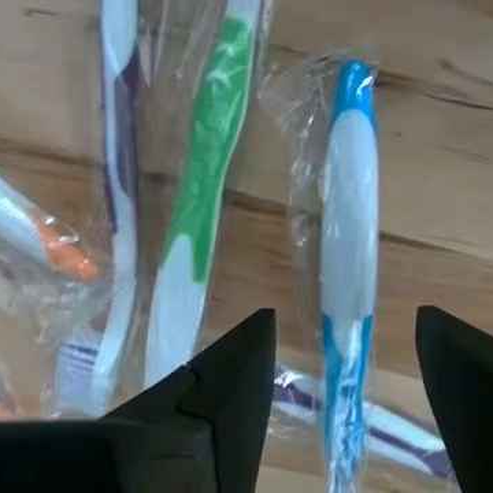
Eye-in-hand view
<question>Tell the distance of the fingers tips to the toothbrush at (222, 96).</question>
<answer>0.061 metres.</answer>
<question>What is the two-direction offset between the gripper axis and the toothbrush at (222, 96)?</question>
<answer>Left 0.031 metres / up 0.052 metres.</answer>
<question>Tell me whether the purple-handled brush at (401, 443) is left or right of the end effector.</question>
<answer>Right.</answer>
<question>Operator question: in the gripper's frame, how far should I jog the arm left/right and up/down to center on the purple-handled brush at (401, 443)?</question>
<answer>Right 0.019 metres / down 0.057 metres.</answer>
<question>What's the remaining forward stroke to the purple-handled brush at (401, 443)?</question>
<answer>0.018 metres.</answer>
